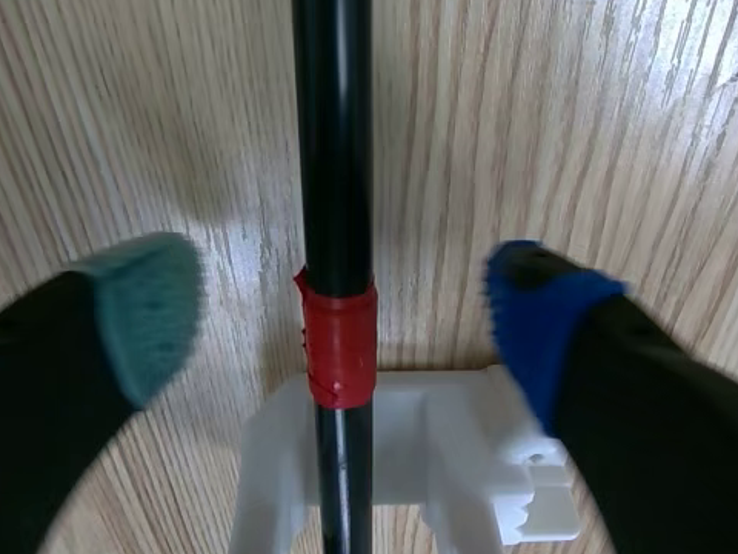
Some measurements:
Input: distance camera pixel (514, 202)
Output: around 12.5 centimetres
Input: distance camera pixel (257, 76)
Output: around 10.9 centimetres
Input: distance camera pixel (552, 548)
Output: around 20.9 centimetres
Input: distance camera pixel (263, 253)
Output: around 13.4 centimetres
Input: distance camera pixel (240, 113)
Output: around 11.4 centimetres
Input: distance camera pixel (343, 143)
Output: around 9.1 centimetres
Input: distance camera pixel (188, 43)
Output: around 10.6 centimetres
